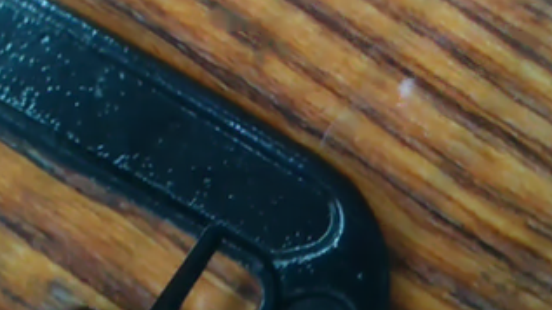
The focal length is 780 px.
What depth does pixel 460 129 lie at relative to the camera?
255mm

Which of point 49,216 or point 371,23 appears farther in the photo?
point 49,216

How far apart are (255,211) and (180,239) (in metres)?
0.033

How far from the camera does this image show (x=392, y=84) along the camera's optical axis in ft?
0.841

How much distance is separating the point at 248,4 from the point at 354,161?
63 mm

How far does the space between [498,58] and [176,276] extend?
0.409 feet

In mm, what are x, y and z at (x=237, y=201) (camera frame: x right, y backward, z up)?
(-12, -256, -15)

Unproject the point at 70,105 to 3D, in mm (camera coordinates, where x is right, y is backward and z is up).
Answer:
(-66, -259, 16)

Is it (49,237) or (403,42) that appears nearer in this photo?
(403,42)

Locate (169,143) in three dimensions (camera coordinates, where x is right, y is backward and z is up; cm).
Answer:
(-3.4, -25.7, 0.4)

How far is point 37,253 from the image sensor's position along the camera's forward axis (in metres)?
0.279

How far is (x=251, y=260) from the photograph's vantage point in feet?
0.821

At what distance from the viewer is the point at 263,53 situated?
26.1 cm

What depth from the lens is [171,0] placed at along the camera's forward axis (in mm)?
264

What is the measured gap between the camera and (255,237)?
0.839 ft

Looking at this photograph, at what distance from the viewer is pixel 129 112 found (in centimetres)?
25.7

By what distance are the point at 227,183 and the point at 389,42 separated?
2.76 inches

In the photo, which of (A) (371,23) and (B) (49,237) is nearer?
(A) (371,23)

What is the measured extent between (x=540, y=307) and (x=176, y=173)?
5.03 inches

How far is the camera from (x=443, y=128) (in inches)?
10.06

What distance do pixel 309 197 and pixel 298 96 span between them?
0.113 ft
